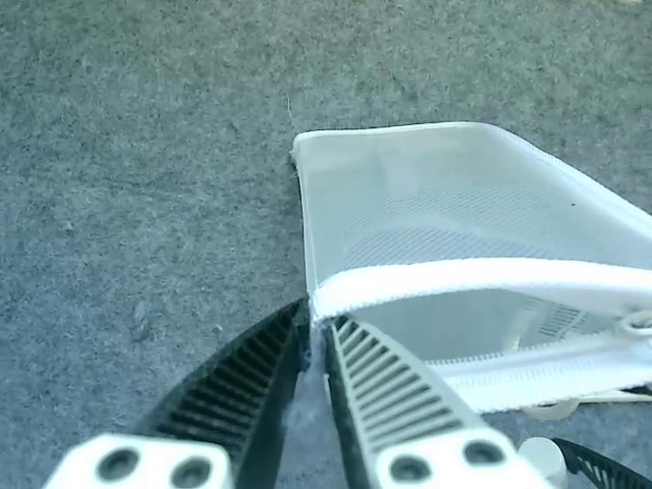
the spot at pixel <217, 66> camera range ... 309 millimeters
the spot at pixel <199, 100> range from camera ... 308 millimeters
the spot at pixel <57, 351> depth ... 296 millimeters
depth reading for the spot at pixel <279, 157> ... 305 millimeters
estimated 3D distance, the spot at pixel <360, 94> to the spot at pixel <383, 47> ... 36 millimeters
